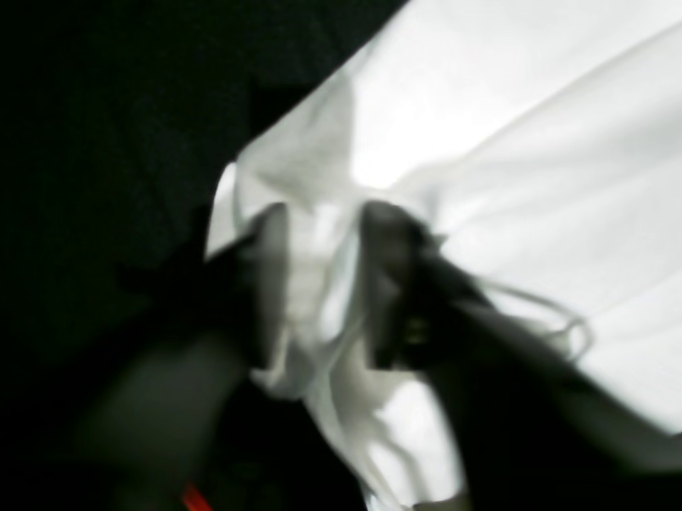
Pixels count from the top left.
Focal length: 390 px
Between the spot at [502, 128] and the t-shirt at [548, 178], how far is it? Give it in millimeters. No need to be exact. Spell it out.
Answer:
twenty-one millimetres
How far is the t-shirt at [548, 178] from me, looking through this camera? Give it in millimeters. No need to be exact. Spell it out.
Answer:
one hundred twenty-two millimetres
If you measured from the camera, would the spot at [502, 128] or the spot at [28, 266] be closer?
Answer:
the spot at [502, 128]
In this picture, how far from the camera is the spot at [680, 419]? Give it in millimeters. No need to be exact. Spell it out.
Answer:
one hundred thirty-one millimetres
How far is the spot at [596, 257] from me, looking through this camera? Give it in millimeters. No need to be exact. Spell it out.
Answer:
one hundred twenty-six millimetres
How do the spot at [72, 131] and the spot at [678, 52] compare, which is closer to the camera?
Answer:
the spot at [678, 52]
